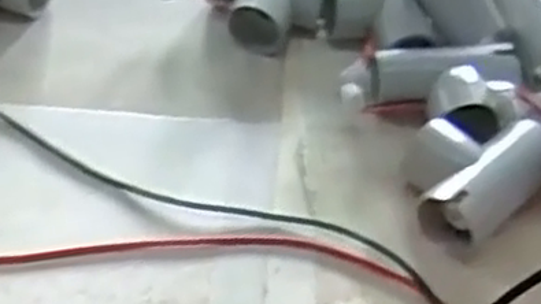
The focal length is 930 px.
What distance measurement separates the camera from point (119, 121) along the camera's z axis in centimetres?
51.2

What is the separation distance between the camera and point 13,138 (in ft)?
1.64

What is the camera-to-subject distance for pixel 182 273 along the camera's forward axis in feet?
1.47

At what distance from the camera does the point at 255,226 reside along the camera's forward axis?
0.47 meters

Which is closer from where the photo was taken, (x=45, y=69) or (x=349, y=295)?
(x=349, y=295)

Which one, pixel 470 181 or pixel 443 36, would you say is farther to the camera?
pixel 443 36

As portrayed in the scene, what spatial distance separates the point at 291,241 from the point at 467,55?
15.1cm

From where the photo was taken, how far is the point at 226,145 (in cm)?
50.1

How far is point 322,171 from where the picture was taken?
19.34 inches

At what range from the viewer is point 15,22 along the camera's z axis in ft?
1.87

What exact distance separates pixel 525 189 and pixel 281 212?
11.9 centimetres

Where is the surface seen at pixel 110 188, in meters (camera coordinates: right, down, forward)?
(-0.083, 0.019, 0.482)

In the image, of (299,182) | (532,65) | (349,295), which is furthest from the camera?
(532,65)

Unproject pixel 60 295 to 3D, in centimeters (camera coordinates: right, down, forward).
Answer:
(-9.9, 6.8, 43.8)

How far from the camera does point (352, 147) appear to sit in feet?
1.66

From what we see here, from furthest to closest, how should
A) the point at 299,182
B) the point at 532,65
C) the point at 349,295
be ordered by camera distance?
the point at 532,65, the point at 299,182, the point at 349,295

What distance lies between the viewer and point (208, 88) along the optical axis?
531 millimetres

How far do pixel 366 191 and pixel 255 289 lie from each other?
0.276 ft

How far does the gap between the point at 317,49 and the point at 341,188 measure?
0.375 feet

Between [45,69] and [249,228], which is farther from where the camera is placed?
[45,69]

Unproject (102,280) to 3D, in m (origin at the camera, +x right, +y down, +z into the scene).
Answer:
(-0.081, 0.062, 0.445)

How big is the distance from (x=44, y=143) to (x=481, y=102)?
23.1 centimetres

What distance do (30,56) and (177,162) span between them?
123 mm
